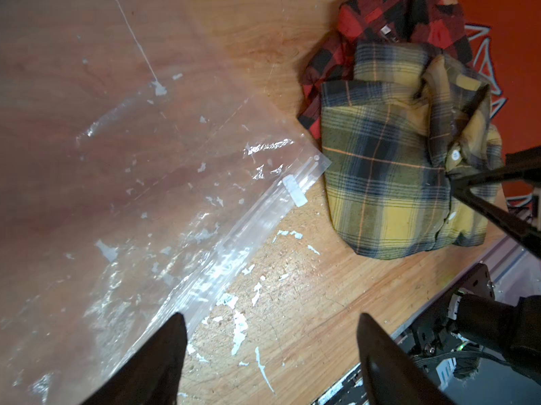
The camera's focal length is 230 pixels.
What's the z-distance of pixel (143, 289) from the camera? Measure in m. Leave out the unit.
0.197
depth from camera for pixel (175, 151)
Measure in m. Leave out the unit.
0.212
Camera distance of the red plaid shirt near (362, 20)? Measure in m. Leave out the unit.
0.262
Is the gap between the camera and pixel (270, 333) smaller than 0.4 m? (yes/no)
yes
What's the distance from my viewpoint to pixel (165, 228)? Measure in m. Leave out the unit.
0.206
